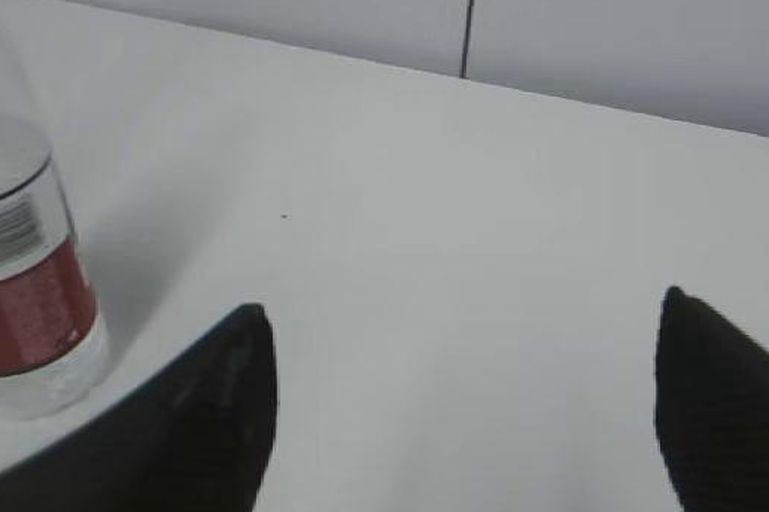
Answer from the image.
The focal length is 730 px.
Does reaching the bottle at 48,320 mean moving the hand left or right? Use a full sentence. To grasp the bottle at 48,320, the jaws have to slide left.
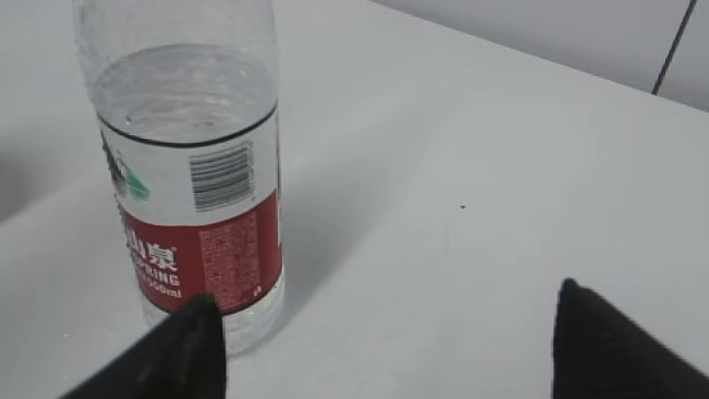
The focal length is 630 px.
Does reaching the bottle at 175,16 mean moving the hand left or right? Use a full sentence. To grasp the bottle at 175,16, the jaws have to slide left.
